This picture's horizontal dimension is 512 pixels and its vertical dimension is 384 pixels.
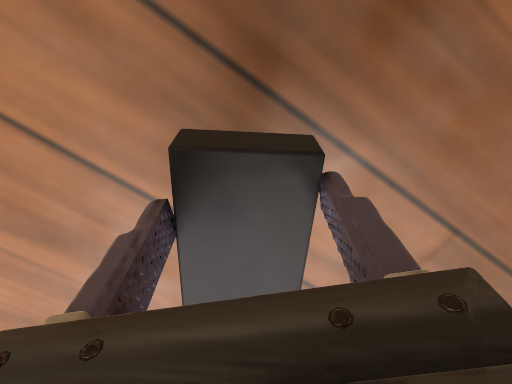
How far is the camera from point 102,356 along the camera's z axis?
0.058 m

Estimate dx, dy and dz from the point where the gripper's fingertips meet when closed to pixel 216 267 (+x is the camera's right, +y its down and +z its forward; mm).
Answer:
(-16, 36, 8)

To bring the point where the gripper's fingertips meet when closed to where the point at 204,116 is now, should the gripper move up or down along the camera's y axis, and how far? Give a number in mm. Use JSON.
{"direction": "up", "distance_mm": 63}

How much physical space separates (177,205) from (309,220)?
0.065 m

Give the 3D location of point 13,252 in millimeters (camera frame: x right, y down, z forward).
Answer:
(-233, 58, 282)

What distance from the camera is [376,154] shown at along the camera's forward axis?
0.792 feet

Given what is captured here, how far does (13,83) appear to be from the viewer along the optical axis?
213 millimetres

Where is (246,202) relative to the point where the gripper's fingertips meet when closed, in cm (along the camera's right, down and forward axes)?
(0.1, 0.0, -1.2)

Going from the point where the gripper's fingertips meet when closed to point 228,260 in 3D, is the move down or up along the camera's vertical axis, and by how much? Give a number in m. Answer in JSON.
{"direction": "down", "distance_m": 0.031}

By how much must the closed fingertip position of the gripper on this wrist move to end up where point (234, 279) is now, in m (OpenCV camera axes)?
(-0.006, 0.044, 0.012)

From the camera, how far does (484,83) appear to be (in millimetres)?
217

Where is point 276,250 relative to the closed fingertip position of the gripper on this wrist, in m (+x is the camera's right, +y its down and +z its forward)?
(0.016, 0.026, 0.003)

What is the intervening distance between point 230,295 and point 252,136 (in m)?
0.092

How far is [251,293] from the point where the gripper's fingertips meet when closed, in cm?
5.7

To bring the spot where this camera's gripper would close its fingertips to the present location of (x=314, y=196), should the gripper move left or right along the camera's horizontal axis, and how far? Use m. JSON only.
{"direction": "right", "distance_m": 0.034}

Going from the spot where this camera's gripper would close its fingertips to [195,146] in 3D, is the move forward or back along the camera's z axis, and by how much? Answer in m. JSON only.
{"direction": "back", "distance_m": 0.024}

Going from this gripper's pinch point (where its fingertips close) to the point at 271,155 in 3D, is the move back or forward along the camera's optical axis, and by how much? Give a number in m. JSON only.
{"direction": "back", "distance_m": 0.023}

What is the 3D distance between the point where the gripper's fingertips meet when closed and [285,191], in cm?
2.5

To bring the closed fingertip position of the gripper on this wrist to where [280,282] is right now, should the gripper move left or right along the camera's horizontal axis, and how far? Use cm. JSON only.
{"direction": "right", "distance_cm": 2.0}

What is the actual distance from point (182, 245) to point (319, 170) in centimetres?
7.9
